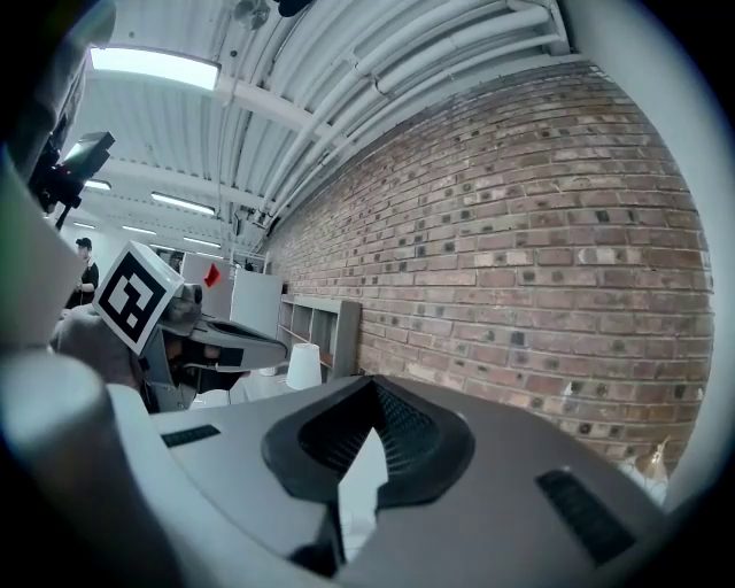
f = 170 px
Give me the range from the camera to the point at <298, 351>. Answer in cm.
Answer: 67.5 centimetres
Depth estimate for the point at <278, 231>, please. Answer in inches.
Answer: 103.1 inches
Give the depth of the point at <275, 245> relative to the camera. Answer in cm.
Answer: 262.1 centimetres
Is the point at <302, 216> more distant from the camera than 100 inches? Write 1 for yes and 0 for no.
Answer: 0
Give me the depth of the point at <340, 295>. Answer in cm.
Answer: 102.3 centimetres
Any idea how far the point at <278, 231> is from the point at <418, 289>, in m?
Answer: 2.821 metres
